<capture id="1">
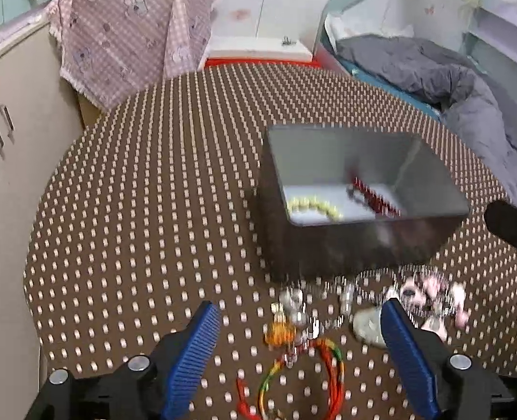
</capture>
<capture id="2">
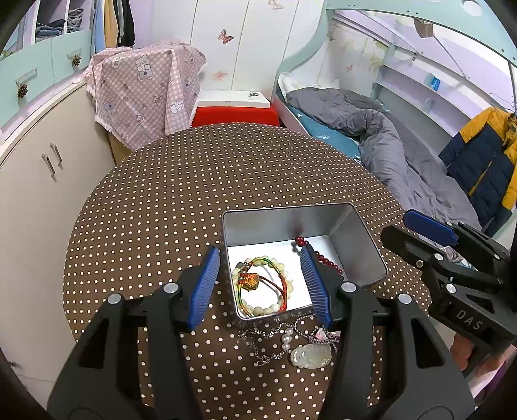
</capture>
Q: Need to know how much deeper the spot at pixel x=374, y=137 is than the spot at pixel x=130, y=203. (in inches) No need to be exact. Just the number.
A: 27
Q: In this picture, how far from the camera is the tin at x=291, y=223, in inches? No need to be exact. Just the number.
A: 8
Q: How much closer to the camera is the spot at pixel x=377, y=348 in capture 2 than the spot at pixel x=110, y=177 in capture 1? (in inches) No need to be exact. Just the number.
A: 4
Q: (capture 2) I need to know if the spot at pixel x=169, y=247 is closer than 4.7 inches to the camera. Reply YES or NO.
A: NO
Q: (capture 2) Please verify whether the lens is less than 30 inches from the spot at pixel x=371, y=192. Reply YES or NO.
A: YES
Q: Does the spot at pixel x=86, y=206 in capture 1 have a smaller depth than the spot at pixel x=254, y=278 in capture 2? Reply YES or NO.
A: NO
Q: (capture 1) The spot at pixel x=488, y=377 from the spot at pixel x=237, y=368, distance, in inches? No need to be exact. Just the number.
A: 6
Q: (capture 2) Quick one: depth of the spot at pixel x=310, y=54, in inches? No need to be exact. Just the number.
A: 54
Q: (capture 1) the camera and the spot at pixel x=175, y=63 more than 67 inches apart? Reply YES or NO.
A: NO
